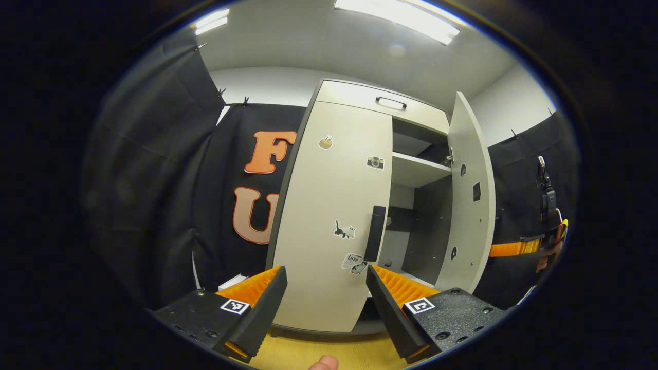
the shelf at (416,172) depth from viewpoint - 51.1 centimetres
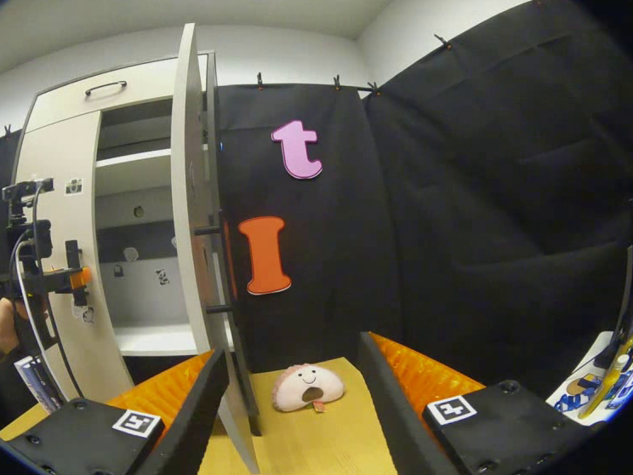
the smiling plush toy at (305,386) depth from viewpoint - 64.6 centimetres
